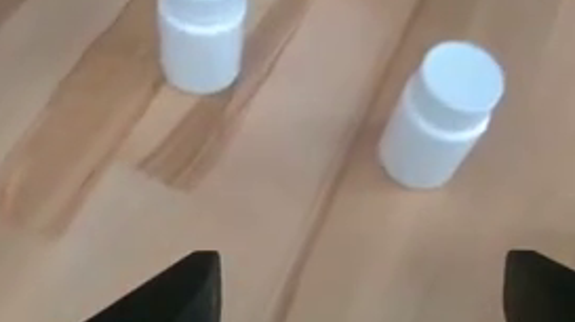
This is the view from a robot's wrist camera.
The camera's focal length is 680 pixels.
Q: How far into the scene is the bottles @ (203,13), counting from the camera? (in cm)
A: Approximately 29.5 centimeters
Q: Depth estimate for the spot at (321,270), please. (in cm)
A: Approximately 30.9 centimeters
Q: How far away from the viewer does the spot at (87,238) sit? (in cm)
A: Approximately 30.3 centimeters
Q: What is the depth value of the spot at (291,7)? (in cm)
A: Approximately 38.2 centimeters
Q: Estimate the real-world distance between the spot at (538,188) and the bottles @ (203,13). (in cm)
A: Approximately 18.8 centimeters
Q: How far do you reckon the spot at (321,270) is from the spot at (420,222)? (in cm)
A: Approximately 5.6 centimeters
